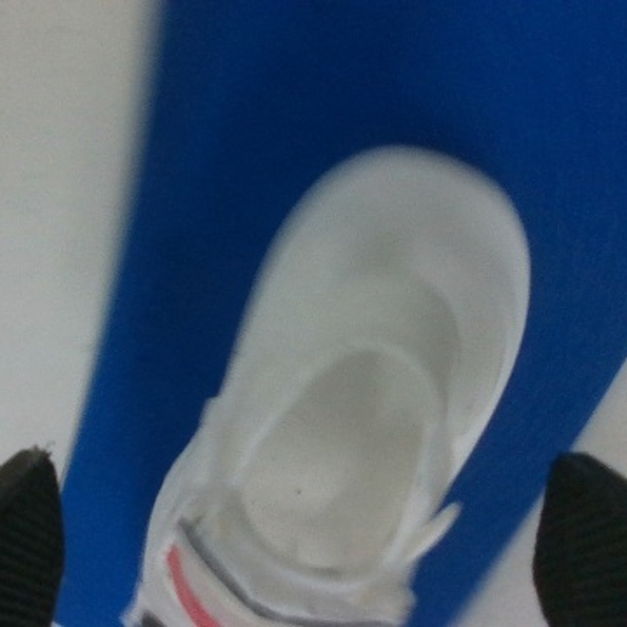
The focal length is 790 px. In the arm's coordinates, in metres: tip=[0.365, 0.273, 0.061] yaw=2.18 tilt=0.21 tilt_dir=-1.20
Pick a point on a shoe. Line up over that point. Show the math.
Shoe: at (364, 392)
Where the gripper would land: (326, 400)
Gap right in the image ~ 0.008 m
Gap up in the image ~ 0.002 m
Image right, in the arm's axes = (cos(yaw), sin(yaw)) = (cos(2.18), sin(2.18)) = (-0.572, 0.820)
Image up, in the arm's axes = (-sin(yaw), cos(yaw)) = (-0.820, -0.572)
Move = gap right * image right + gap up * image up = 0.008 * (-0.572, 0.820) + 0.002 * (-0.820, -0.572) = (-0.006, 0.005) m
New position = tip + move = (0.365, 0.273) + (-0.006, 0.005) = (0.359, 0.278) m
Length of the move = sqrt((-0.006)**2 + 0.005**2) = 0.008 m
Already lined up (within 0.02 m)? 0.008 < 0.02, so yes
